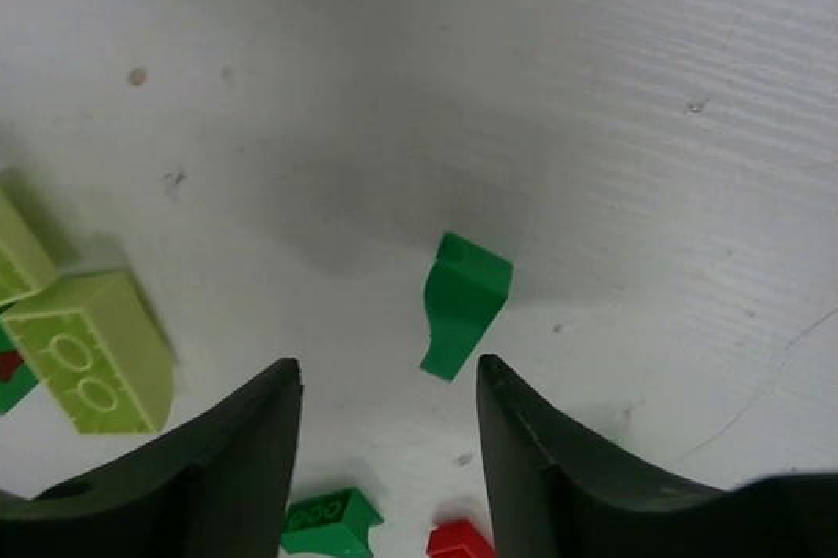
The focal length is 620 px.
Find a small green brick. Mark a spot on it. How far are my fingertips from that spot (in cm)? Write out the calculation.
Where the fingertips would meet: pixel (388, 369), depth: about 14.9 cm
Small green brick: pixel (329, 524), depth: about 20.7 cm
Forward = object depth - fingertip depth = 20.7 - 14.9 = 5.8 cm
Right of the fingertips: about -2.2 cm
Down from the fingertips: about 5.9 cm
Total distance = sqrt(forward^2 + right^2 + down^2) = sqrt(5.8^2 + (-2.2)^2 + 5.9^2) = 8.6 cm
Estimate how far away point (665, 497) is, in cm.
6.6
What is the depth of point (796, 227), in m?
0.136
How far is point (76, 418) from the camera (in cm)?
19.3
